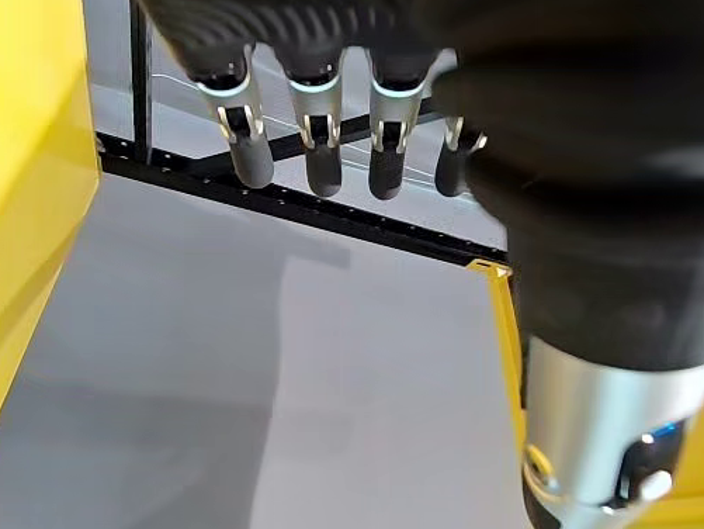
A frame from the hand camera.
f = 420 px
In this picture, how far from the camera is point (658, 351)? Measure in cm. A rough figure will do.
5

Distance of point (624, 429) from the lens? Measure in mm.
55

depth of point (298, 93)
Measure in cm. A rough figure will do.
14

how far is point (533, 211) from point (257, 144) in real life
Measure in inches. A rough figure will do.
5

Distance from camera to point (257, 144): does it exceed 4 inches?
yes

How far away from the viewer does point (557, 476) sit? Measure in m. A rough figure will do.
0.06

